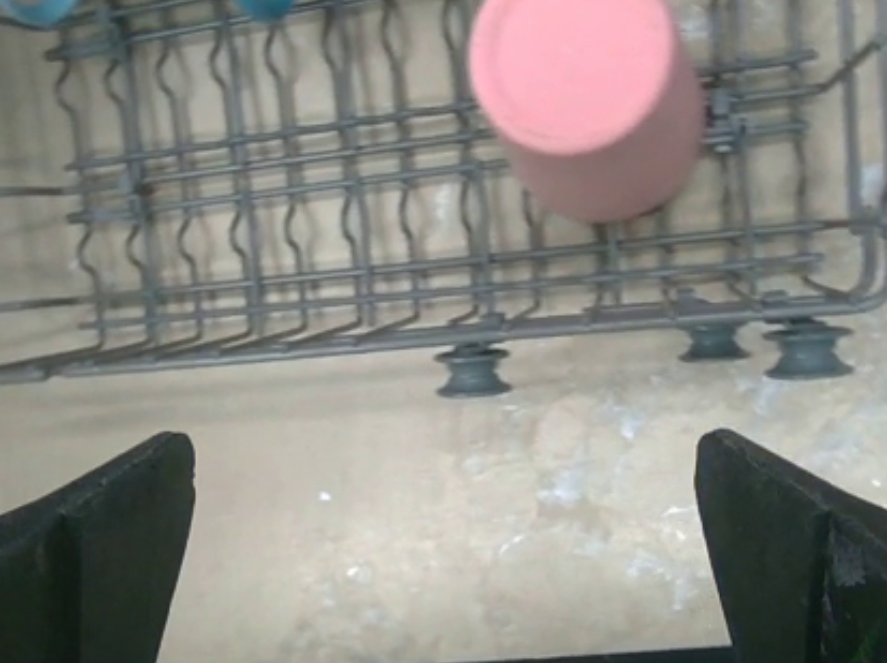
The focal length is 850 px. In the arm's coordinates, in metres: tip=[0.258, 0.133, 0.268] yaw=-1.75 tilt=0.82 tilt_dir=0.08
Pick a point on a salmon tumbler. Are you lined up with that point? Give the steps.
Salmon tumbler: at (585, 82)
Spot straight below the gripper: (594, 339)
Gap right in the image ≈ 0.011 m
Gap up in the image ≈ 0.086 m
Image right, in the arm's axes = (cos(yaw), sin(yaw)) = (cos(-1.75), sin(-1.75)) = (-0.178, -0.984)
Image up, in the arm's axes = (-sin(yaw), cos(yaw)) = (0.984, -0.178)
Move = gap right · image right + gap up · image up = 0.011 · (-0.178, -0.984) + 0.086 · (0.984, -0.178) = (0.083, -0.026) m
Goal = tip + move = (0.258, 0.133) + (0.083, -0.026) = (0.341, 0.107) m
Distance to move = √(0.083² + (-0.026)²) = 0.087 m
Lined up (within 0.02 m)? 0.087 ≥ 0.02, so no
